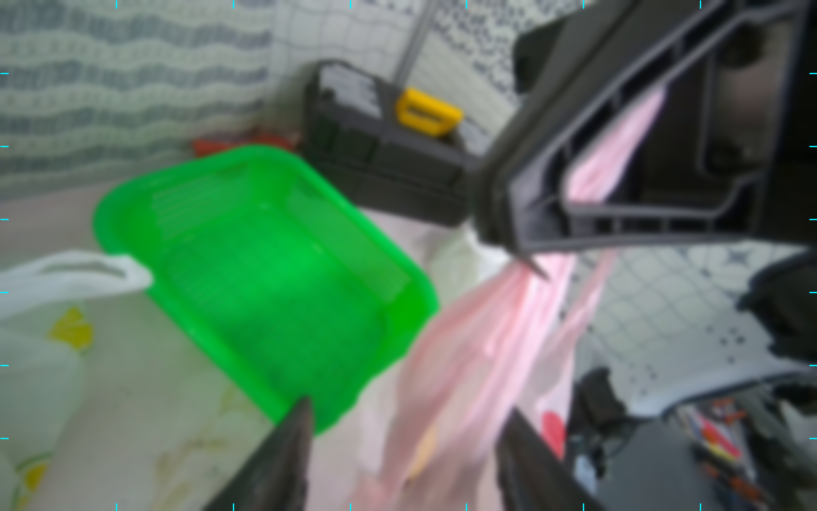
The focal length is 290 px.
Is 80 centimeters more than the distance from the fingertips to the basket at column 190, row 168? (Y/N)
Y.
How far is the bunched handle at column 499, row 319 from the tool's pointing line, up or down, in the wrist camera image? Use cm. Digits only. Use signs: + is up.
+4.3
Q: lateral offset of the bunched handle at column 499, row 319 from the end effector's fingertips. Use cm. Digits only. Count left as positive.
-2.3
